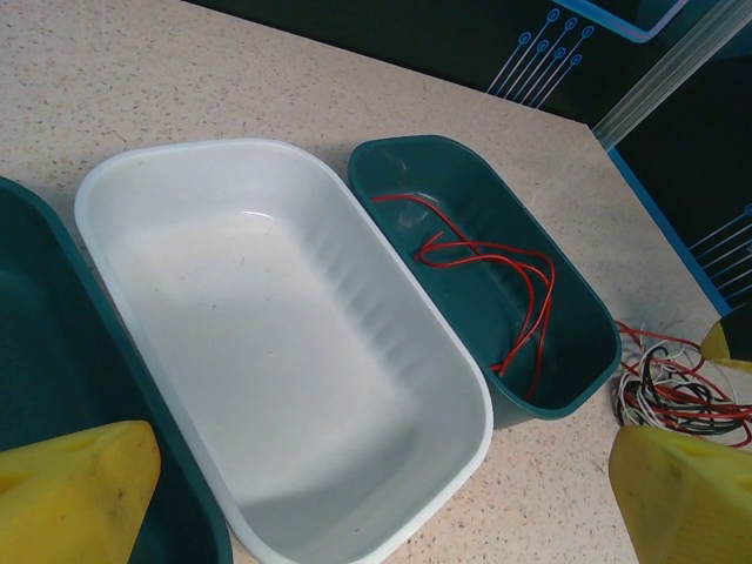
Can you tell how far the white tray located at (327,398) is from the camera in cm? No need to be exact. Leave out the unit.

29

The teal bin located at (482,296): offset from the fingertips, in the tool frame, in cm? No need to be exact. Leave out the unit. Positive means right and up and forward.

9, -13, 29

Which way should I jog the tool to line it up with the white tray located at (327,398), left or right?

left

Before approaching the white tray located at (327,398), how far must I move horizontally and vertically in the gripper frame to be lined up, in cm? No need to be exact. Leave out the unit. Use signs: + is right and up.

-4, -13

